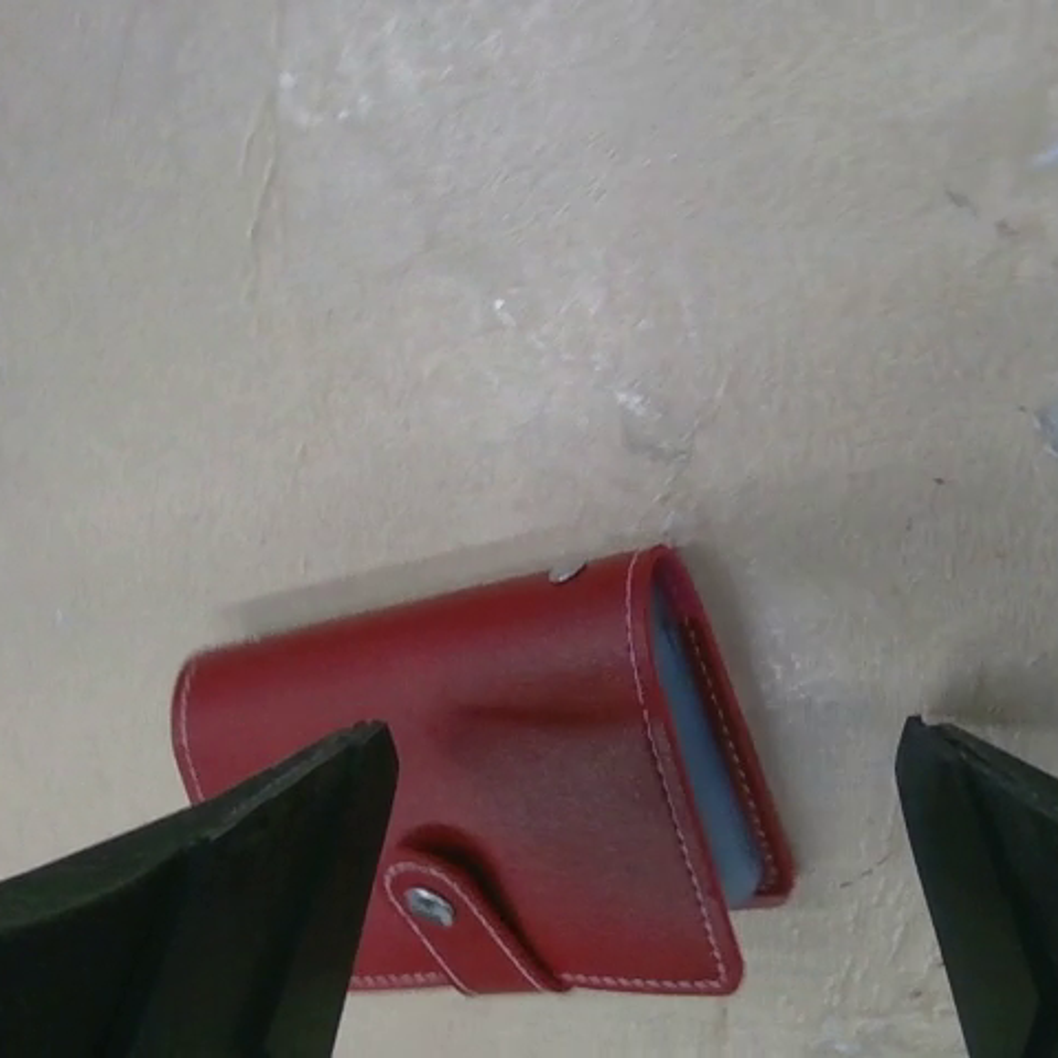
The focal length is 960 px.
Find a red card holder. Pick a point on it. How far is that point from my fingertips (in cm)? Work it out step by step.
Where the fingertips would meet: at (642, 776), depth ≈ 14.6 cm
Red card holder: at (547, 880), depth ≈ 16.8 cm
Ahead = object depth - fingertip depth = 16.8 - 14.6 = 2.2 cm
Right of the fingertips ≈ -1.7 cm
Down from the fingertips ≈ 2.4 cm
Total distance = sqrt(ahead^2 + right^2 + down^2) = sqrt(2.2^2 + (-1.7)^2 + 2.4^2) = 3.7 cm
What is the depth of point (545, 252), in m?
0.158
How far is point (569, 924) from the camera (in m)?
0.170
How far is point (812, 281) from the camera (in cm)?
14.6
